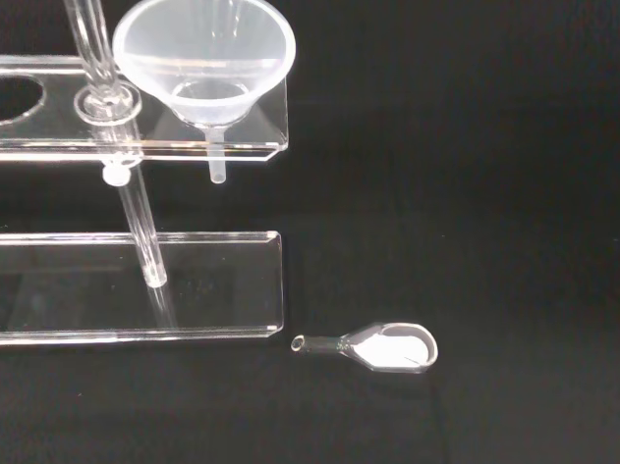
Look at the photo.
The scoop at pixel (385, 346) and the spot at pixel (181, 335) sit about 15.3 cm from each other.
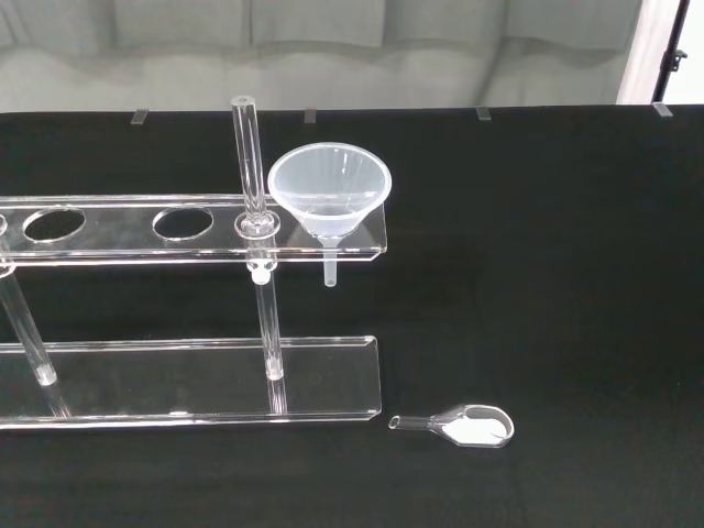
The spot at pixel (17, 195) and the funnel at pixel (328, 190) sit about 54.4 cm from each other.
